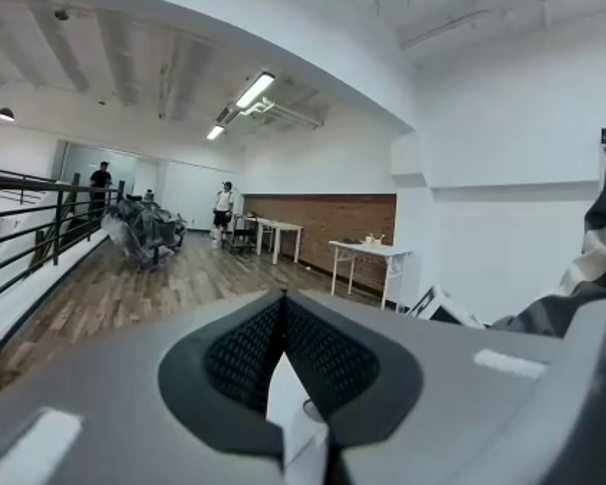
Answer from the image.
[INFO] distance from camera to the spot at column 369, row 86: 1.56 m.
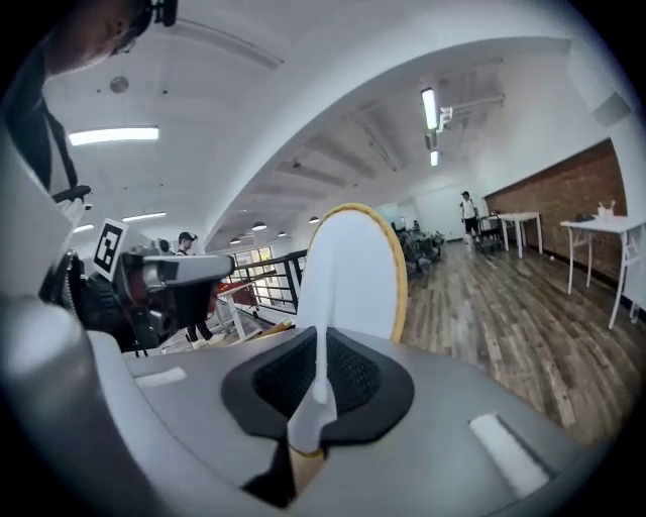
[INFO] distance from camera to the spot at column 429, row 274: 2.65 m.
